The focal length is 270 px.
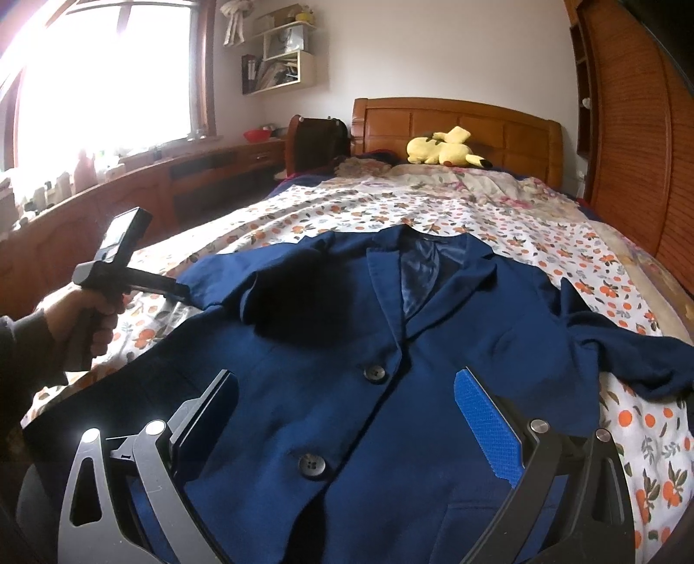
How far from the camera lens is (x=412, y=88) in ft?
4.710

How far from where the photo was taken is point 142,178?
860mm

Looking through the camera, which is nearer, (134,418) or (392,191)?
(134,418)

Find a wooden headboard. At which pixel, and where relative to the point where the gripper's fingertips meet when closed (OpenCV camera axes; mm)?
(475, 119), offset (842, -1194, 1198)

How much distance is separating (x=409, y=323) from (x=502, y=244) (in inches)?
15.11

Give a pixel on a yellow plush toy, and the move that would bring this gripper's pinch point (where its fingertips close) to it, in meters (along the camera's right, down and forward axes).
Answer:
(442, 152), offset (0.564, -0.887, 1.221)

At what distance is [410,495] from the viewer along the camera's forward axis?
0.415 ft

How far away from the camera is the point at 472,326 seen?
11.67 inches

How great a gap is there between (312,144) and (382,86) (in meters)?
0.868

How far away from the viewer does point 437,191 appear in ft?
3.348

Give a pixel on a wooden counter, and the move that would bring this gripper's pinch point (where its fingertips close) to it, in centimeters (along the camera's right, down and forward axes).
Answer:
(129, 191), offset (-95.9, -49.7, 68.9)

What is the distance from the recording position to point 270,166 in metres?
1.650

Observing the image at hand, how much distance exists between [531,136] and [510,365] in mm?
1814

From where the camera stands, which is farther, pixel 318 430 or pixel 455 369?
pixel 455 369

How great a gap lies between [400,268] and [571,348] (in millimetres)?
279

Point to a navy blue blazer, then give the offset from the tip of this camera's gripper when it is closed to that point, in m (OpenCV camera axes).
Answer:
[390,355], offset (0.041, 0.022, 0.124)

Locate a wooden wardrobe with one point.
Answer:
[628,129]

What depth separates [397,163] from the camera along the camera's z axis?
1.515 metres

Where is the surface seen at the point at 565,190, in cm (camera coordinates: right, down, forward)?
(146.4, -70.3, 123.6)

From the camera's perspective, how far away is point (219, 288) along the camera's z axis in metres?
0.351

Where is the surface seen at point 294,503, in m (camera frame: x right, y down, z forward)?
(-0.032, 0.128, 0.125)

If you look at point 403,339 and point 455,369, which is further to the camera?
point 403,339
